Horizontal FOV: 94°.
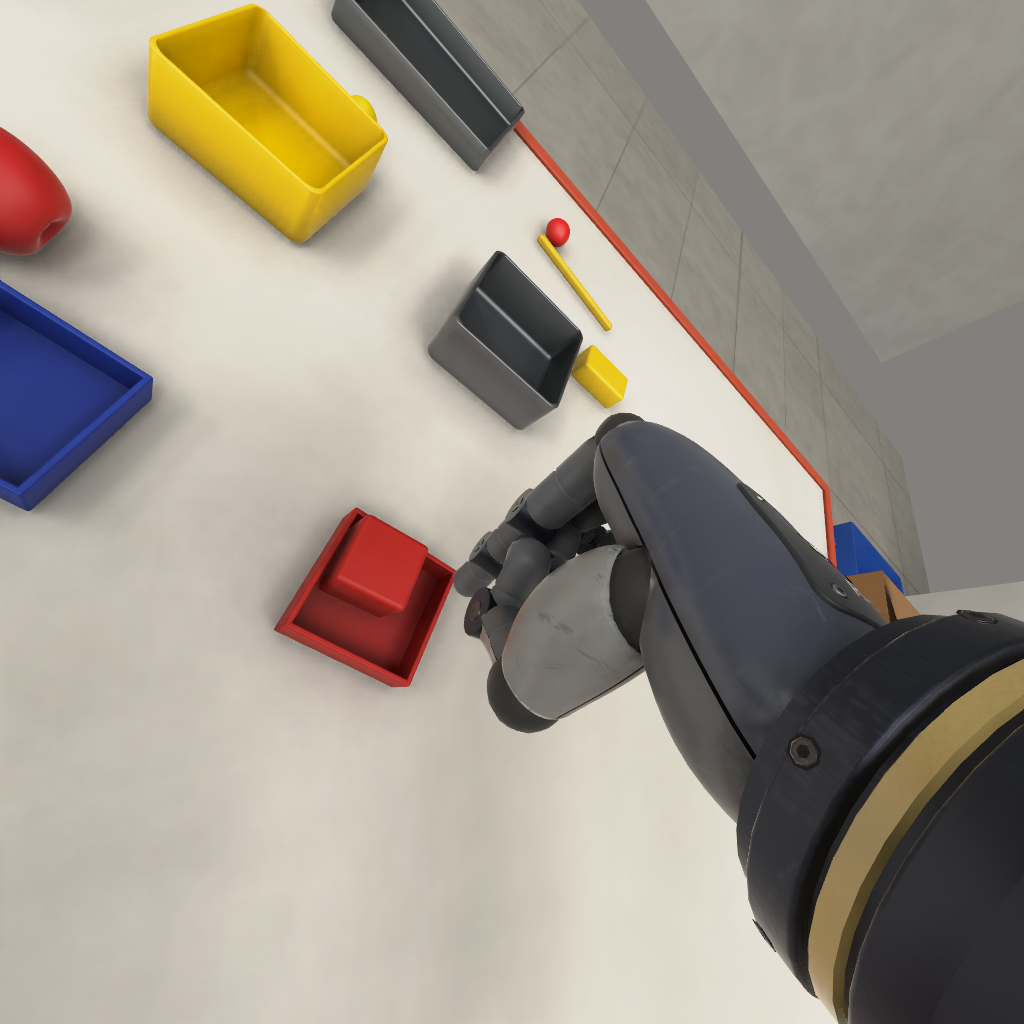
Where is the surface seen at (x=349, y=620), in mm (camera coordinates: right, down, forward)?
(-89, 60, 260)

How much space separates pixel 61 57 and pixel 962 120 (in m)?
6.34

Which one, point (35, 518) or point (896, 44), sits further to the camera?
point (896, 44)

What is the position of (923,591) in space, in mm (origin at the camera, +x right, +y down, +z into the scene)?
(3412, 659, 3915)

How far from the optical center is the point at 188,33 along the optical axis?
25.9 centimetres

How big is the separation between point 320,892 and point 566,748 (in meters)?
0.17

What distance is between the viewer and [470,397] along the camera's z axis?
367 millimetres

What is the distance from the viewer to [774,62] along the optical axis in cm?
407.4

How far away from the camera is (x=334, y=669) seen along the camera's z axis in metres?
0.25

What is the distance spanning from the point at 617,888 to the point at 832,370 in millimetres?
5024

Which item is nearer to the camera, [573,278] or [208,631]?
[208,631]

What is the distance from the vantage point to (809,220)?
16.011 feet

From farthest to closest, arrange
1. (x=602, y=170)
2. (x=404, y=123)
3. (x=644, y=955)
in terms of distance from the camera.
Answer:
(x=602, y=170) → (x=404, y=123) → (x=644, y=955)

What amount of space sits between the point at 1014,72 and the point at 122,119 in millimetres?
6334

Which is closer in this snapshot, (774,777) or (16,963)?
(774,777)

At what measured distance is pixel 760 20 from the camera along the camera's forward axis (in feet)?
12.83

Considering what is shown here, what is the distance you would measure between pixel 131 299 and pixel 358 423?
12.6 centimetres

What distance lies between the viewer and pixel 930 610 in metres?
2.97

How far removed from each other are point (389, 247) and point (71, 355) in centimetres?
22.3

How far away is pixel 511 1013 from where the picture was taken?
0.834 feet

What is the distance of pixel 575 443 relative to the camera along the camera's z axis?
43.0 cm

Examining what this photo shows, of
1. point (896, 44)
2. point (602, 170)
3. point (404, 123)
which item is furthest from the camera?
point (896, 44)

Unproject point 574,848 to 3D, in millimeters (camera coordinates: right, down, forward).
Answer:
(41, 219, 307)
